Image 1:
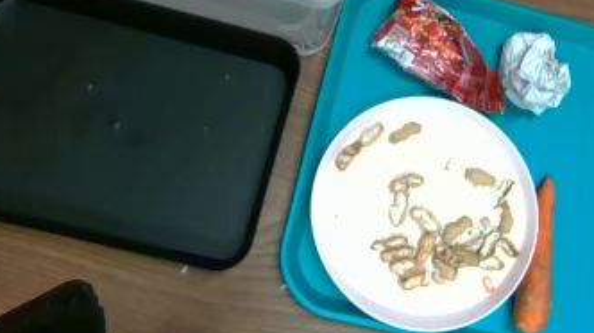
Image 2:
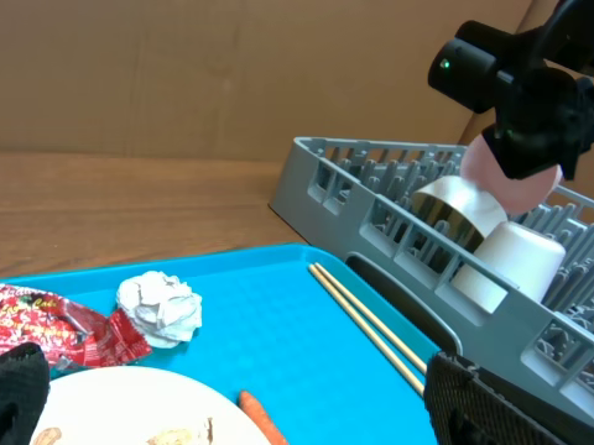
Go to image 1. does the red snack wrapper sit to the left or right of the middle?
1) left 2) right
2
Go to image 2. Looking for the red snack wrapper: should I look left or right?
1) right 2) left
2
